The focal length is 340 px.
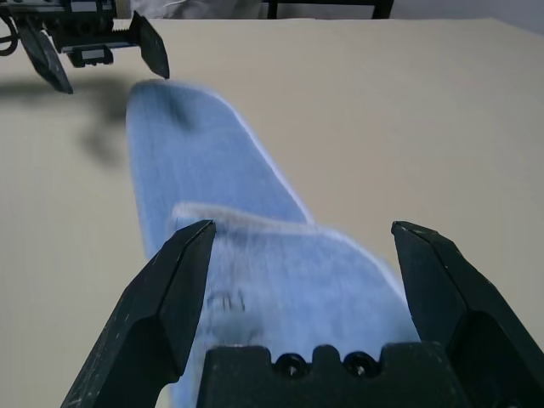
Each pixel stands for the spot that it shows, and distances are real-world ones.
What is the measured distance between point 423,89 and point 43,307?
20.36 inches

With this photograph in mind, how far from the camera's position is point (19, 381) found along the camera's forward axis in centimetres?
15.3

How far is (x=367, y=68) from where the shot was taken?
52.2cm

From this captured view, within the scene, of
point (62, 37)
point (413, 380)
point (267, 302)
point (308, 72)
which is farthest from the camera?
point (308, 72)

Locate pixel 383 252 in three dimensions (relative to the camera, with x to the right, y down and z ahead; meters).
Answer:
(0.083, 0.034, 0.237)

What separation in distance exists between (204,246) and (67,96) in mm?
332

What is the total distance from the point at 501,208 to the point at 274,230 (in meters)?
0.215

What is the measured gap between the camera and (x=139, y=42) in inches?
12.80

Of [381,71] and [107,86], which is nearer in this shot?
[107,86]

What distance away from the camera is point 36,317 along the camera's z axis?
175mm

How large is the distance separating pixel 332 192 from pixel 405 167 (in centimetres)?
9.4

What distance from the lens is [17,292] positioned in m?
0.184

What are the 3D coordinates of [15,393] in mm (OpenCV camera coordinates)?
(-113, 85, 150)

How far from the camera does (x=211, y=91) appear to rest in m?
0.389

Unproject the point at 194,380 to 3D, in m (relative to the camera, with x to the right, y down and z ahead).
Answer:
(-0.035, 0.083, 0.157)

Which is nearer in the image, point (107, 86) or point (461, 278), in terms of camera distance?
point (461, 278)

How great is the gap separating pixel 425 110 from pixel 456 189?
0.168 meters

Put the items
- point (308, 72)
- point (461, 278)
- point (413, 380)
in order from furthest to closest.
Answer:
point (308, 72) > point (461, 278) > point (413, 380)

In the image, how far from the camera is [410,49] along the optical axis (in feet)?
2.074

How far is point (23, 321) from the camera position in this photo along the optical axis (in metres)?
0.173

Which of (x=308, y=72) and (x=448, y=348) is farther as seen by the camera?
(x=308, y=72)

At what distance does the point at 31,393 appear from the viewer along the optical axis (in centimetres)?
15.0

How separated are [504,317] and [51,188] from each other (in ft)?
0.912
